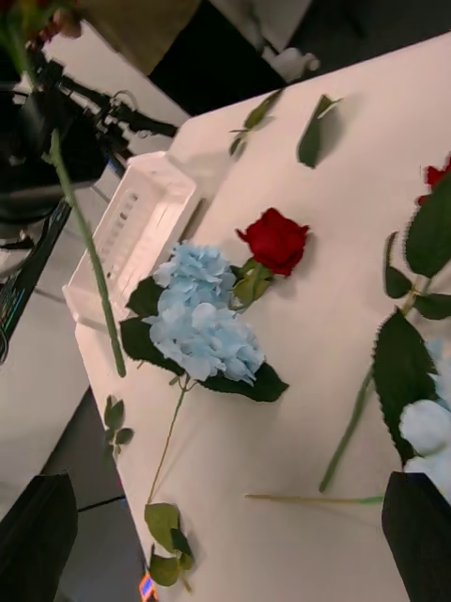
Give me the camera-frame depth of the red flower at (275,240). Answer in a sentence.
The distance from the camera to the red flower at (275,240) is 430 mm.
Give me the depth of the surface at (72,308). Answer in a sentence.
The distance from the camera to the surface at (72,308) is 758 mm.
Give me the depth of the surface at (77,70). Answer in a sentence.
The distance from the camera to the surface at (77,70) is 2064 mm.
